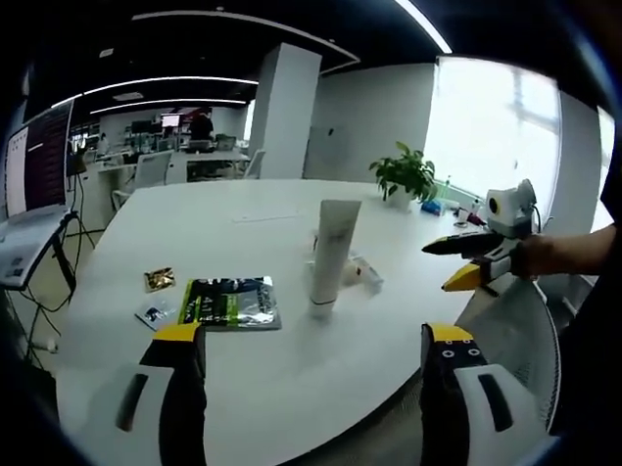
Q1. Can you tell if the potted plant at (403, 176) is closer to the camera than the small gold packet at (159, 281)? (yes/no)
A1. No.

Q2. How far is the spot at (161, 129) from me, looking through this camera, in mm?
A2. About 3664 mm.

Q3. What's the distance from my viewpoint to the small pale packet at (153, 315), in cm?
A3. About 23.8 cm.

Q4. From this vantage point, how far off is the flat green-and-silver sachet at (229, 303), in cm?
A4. About 30.2 cm.

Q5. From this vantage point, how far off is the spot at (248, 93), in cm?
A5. About 498.1 cm.

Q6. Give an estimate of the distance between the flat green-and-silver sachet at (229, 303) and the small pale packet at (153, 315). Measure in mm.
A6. About 136 mm.

